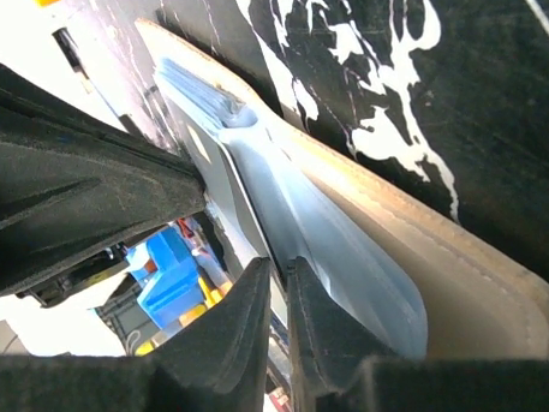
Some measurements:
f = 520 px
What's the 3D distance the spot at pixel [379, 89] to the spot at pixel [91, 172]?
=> 11.6 cm
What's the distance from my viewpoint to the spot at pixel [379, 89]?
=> 7.5 cm
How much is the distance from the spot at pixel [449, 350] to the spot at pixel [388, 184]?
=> 3.5 cm
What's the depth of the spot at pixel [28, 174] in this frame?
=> 16.1 cm
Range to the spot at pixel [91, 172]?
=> 16.5 cm
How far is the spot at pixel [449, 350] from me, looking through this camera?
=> 9.6 cm
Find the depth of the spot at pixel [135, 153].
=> 17.0 cm
